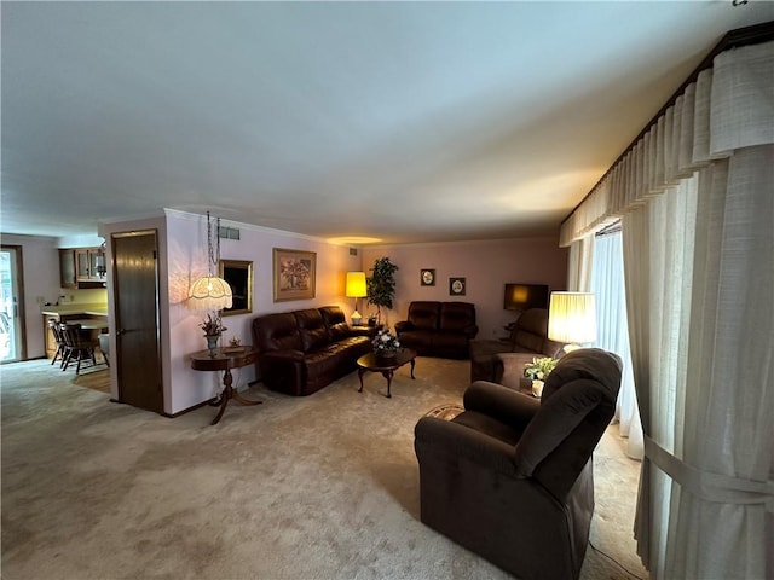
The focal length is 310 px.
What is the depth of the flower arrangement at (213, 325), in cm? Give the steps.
Edge pixels: (208, 314), (218, 335)
Actual span ≈ 27.9 cm
Span in pixels = √((218 − 208)² + (335 − 314)²) = 23 px
Distance from the camera = focal length × actual span ÷ span in pixels = 310 × 27.9 ÷ 23 = 376.0 cm
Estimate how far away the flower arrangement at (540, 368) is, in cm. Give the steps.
Edge pixels: (524, 368), (554, 368)
Actual span ≈ 25.0 cm
Span in pixels = 554 − 524 = 30 px
Distance from the camera = focal length × actual span ÷ span in pixels = 310 × 25.0 ÷ 30 = 258.3 cm
